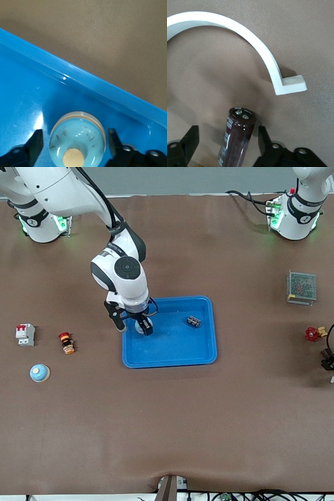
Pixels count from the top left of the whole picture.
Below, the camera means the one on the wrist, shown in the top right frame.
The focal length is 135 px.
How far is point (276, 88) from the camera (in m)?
0.115
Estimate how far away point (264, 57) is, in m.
0.111
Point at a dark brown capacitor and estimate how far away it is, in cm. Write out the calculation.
Location: (237, 137)
Endpoints: (224, 135), (249, 141)
Span in the image = √((249 - 224)² + (141 - 135)²) = 26 px
True span ≈ 2.6 cm
Depth = focal length × true span / span in the image = 135 × 2.6 / 26 = 13.5 cm
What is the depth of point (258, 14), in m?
0.124
